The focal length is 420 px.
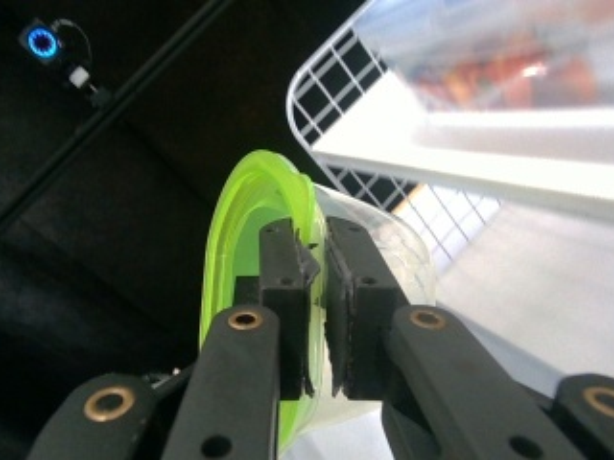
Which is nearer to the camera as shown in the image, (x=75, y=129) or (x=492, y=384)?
(x=492, y=384)

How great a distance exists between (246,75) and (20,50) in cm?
57.0

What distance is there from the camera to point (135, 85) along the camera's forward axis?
1.000 metres

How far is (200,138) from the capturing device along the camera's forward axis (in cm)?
119.2

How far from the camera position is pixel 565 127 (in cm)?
16.7

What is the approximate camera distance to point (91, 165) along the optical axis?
3.573 ft

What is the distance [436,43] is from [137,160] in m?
1.104

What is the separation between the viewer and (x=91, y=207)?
110.5 cm

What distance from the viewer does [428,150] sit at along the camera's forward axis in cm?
22.4

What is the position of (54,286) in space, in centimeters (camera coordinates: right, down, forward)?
(-69.6, 15.6, 109.4)

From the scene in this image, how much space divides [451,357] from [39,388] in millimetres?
1417

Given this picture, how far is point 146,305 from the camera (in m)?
1.216

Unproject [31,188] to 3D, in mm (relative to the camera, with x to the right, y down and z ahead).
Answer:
(-697, -105, 999)

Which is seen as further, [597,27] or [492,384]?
[597,27]

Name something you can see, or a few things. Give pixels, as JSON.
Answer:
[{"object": "green lid", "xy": [238, 219]}, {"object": "clear tub wall", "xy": [390, 252]}]

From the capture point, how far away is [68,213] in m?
1.079

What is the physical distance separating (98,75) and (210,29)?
31.6 cm

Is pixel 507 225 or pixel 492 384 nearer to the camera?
pixel 492 384
